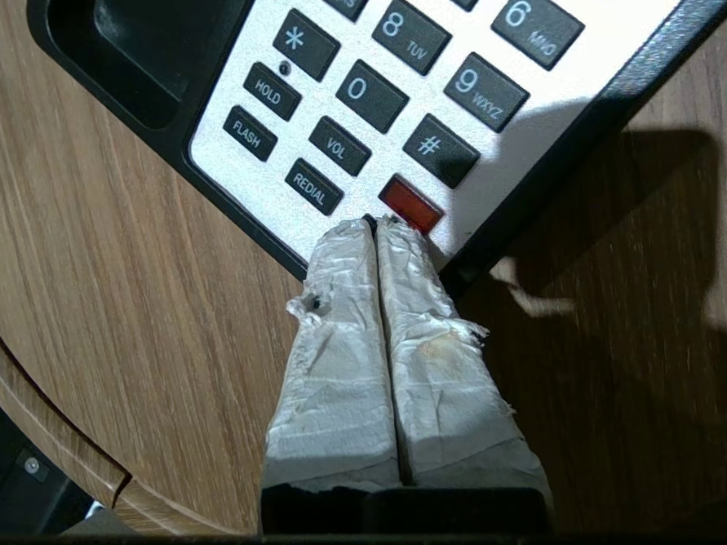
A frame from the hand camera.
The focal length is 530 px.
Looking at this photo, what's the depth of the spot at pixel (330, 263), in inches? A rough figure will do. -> 4 in, roughly.
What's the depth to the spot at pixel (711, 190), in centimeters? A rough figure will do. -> Close to 13 cm.
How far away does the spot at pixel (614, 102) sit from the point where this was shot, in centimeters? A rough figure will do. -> 10 cm, roughly.
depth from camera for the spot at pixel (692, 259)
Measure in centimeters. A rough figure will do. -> Close to 14 cm.
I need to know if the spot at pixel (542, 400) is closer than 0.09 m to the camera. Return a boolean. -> False
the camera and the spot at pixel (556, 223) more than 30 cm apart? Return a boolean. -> False
